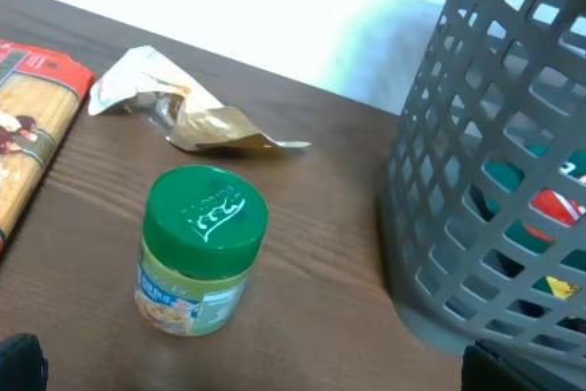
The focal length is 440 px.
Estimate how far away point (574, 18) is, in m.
0.180
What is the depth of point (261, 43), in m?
0.590
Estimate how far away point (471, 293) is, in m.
0.261
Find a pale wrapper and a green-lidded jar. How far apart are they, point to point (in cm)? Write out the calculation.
Pale wrapper: at (145, 86), depth ≈ 40.6 cm
Green-lidded jar: at (206, 210), depth ≈ 22.7 cm
Offset in the image plane ≈ 13.8 cm
Depth offset = 40.6 - 22.7 = 17.9 cm
Total distance = √(offset in the image plane² + depth offset²) = √(13.8² + 17.9²) = 22.6 cm
